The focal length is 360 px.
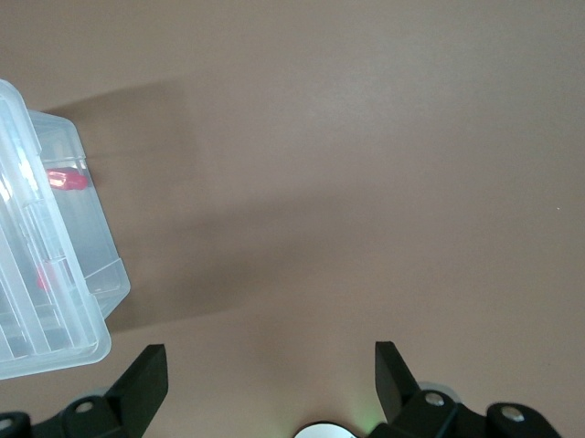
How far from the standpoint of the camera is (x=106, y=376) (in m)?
0.718

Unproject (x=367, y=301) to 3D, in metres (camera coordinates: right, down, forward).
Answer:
(0.133, 0.148, 0.645)

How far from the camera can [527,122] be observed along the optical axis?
56.0 centimetres

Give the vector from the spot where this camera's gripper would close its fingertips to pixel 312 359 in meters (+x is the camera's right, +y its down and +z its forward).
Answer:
(0.044, 0.209, 0.515)

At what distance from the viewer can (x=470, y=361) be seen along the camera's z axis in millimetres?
657

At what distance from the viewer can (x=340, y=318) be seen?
25.80 inches

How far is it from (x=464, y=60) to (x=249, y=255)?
18.78 inches

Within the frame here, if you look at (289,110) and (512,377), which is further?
(512,377)

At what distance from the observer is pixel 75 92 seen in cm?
59.9

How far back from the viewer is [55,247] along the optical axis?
0.472 meters

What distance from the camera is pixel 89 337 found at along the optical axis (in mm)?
492

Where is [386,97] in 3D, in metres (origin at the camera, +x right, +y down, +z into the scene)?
(0.147, -0.199, 0.567)

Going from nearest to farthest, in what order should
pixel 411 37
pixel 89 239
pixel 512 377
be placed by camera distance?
1. pixel 411 37
2. pixel 89 239
3. pixel 512 377

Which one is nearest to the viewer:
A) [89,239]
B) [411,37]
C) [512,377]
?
[411,37]

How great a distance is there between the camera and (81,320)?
0.487 meters

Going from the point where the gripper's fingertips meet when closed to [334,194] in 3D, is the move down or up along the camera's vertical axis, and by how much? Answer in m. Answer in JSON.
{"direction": "up", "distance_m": 0.104}

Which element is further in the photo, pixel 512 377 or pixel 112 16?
pixel 512 377

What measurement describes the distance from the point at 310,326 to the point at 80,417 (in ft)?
1.929

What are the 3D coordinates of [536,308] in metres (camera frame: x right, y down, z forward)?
(0.431, 0.159, 0.626)

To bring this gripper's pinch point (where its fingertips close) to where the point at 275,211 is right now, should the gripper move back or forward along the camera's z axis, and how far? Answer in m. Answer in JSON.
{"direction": "forward", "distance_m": 0.456}

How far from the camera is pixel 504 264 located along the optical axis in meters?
0.613

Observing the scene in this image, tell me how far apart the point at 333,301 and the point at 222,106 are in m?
0.394

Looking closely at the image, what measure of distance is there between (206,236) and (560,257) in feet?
2.035

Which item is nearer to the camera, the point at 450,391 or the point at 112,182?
the point at 112,182

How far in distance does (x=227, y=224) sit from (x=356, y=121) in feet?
0.930

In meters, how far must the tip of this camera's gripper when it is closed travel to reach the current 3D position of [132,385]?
0.064

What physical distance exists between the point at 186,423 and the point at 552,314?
2.435 feet
